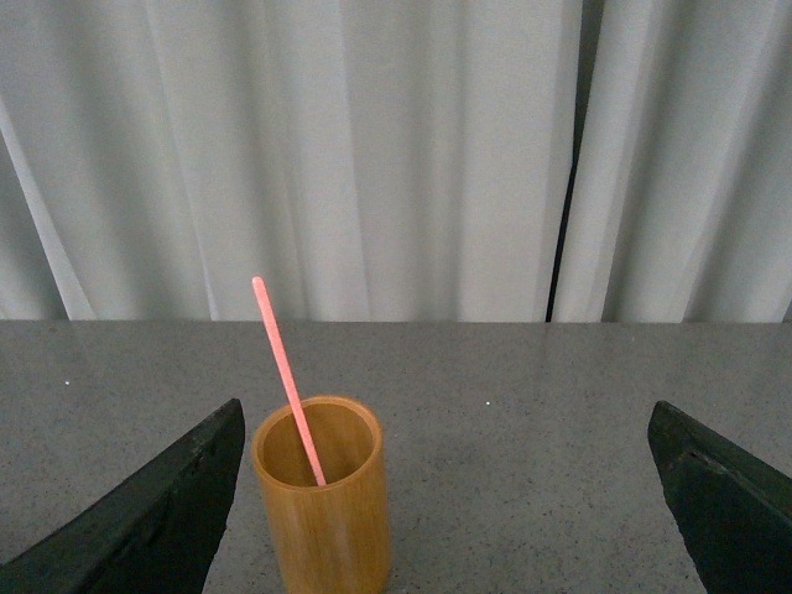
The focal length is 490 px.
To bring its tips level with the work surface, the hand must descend 0.271 meters.
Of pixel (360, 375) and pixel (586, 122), pixel (360, 375) is lower.
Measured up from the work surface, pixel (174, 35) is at 0.336 meters.
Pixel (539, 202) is 0.162 meters above the work surface.
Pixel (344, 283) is 0.056 meters above the work surface.
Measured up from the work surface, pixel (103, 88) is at 0.286 meters.
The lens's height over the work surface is 0.340 meters.
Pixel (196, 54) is 0.319 meters above the work surface.
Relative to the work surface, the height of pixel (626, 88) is 0.284 meters.
